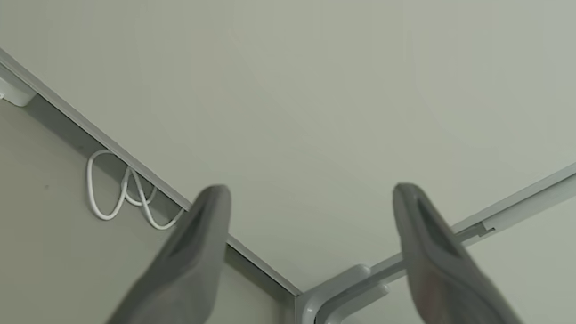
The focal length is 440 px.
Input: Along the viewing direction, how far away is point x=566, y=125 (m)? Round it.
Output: 0.71 m
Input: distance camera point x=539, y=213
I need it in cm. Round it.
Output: 83 cm
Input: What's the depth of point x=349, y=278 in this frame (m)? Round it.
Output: 0.95 m
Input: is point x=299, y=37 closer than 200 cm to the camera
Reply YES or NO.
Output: YES
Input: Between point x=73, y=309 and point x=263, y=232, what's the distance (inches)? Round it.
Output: 14 in
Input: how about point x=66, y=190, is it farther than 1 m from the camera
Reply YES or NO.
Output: NO
